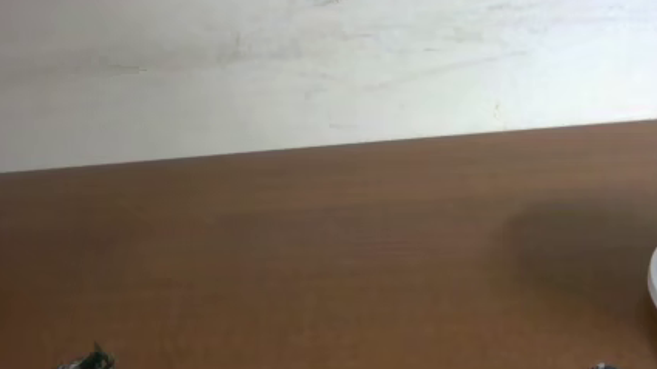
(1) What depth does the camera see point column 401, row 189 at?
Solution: About 51.3 centimeters.
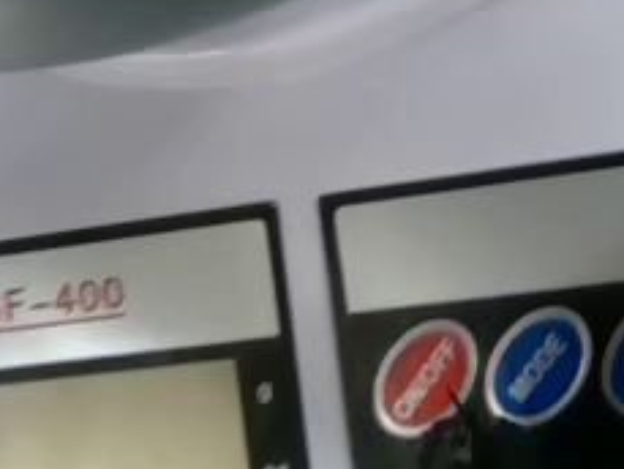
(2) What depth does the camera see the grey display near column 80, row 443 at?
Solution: About 13.0 centimeters.
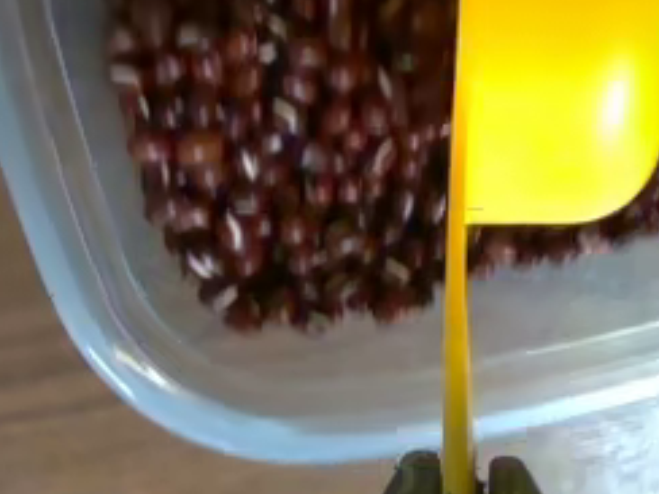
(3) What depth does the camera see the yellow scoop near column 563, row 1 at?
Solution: About 11.3 centimeters.
